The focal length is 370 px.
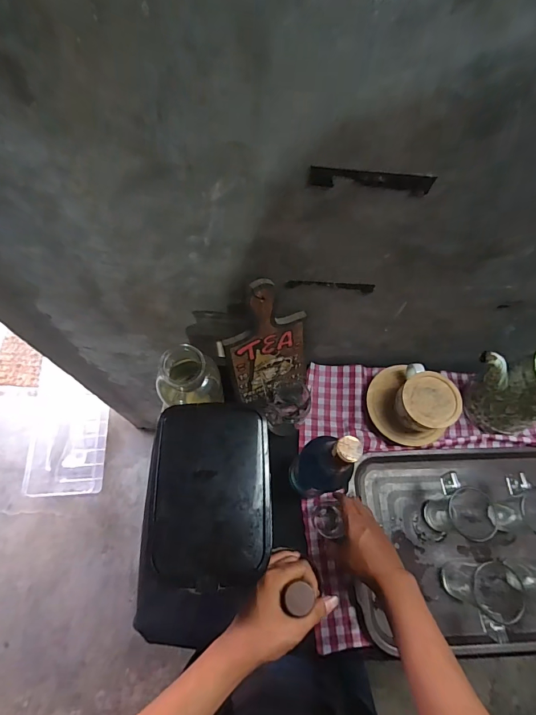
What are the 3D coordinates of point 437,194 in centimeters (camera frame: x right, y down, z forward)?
(17.2, -16.5, 37.5)

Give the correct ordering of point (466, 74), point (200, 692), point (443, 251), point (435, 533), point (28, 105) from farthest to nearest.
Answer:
point (435, 533)
point (443, 251)
point (200, 692)
point (28, 105)
point (466, 74)

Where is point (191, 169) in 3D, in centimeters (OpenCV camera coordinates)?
(-7.4, -18.2, 35.8)

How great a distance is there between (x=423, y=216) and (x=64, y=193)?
1.262 feet

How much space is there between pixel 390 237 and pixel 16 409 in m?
1.543

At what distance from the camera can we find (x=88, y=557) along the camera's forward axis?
1290 mm

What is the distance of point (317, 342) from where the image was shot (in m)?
0.705

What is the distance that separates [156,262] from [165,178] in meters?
0.147

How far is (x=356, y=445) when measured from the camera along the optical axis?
402mm

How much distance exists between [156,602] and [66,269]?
0.524 metres

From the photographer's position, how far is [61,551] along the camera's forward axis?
49.97 inches

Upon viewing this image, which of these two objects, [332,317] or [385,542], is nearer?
[385,542]

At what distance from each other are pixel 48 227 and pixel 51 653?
1.301 m

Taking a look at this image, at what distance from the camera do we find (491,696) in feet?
3.818

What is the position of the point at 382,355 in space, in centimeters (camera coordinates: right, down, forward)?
(22.8, -0.4, 73.3)

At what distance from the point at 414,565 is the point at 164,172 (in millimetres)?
691

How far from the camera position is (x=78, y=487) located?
139.3 cm

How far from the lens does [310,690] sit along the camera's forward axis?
0.454 metres

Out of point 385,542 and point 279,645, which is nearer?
point 279,645

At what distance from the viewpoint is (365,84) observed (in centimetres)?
27.9

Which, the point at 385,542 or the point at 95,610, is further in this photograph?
the point at 95,610

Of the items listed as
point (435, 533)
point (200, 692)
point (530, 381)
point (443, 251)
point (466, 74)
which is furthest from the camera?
point (435, 533)

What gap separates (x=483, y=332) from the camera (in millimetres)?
645
